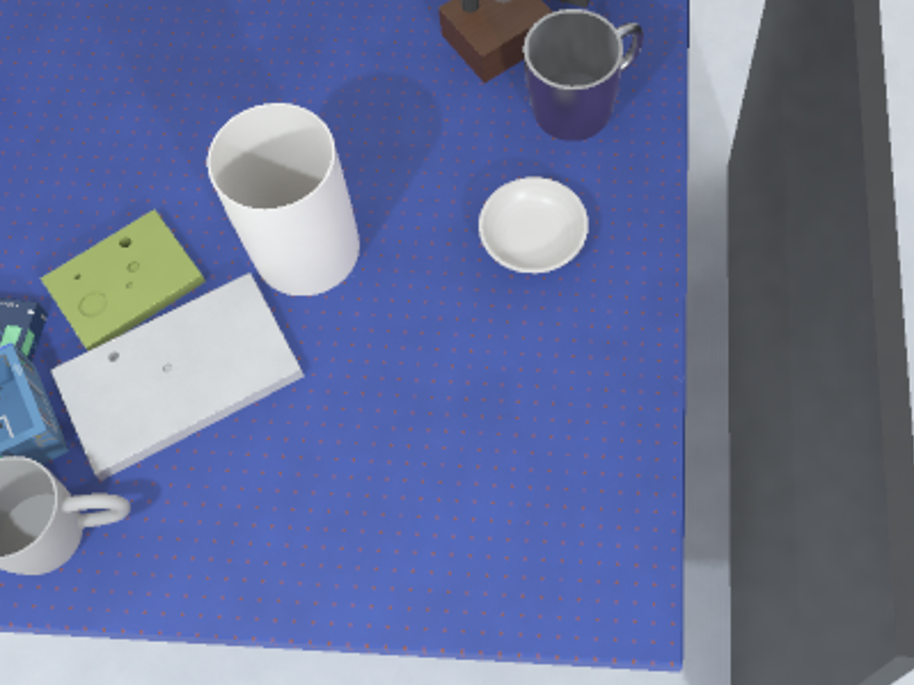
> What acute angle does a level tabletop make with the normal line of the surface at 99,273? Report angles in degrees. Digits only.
90
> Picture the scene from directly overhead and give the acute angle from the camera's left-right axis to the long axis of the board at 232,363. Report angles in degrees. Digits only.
28
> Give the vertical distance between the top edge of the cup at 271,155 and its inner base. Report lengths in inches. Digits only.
5.5
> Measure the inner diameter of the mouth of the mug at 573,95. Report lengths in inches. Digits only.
2.9
